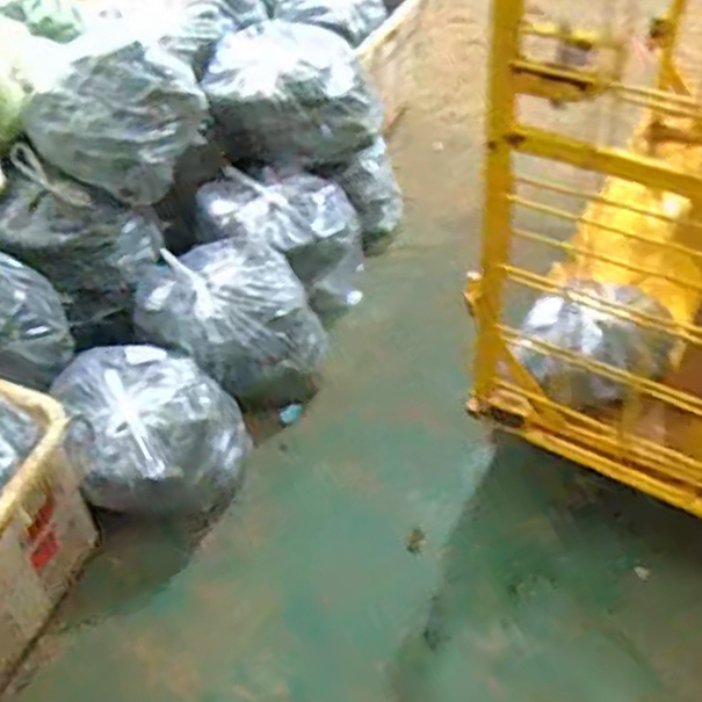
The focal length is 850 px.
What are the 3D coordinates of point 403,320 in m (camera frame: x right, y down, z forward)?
(0.112, -0.065, 1.841)

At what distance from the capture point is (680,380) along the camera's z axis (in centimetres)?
142.5

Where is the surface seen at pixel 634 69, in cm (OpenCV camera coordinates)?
(60.6, -60.4, 182.6)

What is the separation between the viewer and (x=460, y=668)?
4.506 feet

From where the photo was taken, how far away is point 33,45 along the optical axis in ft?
5.924

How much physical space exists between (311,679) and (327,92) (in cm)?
113.8

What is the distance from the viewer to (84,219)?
1.673 meters

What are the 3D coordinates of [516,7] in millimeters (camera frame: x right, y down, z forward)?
(179, -371, 917)

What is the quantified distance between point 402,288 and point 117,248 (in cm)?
62.6

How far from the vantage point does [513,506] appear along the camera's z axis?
59.95 inches

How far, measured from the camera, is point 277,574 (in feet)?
4.843

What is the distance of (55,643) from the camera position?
1.437 metres

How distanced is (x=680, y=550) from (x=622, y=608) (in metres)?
0.155

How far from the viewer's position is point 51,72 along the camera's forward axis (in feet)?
5.997

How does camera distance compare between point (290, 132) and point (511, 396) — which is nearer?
point (511, 396)

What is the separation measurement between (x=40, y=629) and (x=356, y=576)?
544mm

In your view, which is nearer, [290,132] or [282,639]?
[282,639]

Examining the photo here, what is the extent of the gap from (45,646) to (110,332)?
60.4 centimetres

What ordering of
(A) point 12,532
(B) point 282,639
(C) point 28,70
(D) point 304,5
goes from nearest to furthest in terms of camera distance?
(A) point 12,532 < (B) point 282,639 < (C) point 28,70 < (D) point 304,5

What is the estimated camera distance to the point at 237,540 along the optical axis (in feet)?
4.993

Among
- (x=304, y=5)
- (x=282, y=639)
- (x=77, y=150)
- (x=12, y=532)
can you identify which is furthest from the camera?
(x=304, y=5)

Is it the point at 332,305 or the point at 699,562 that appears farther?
the point at 332,305

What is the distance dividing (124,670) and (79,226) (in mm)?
828
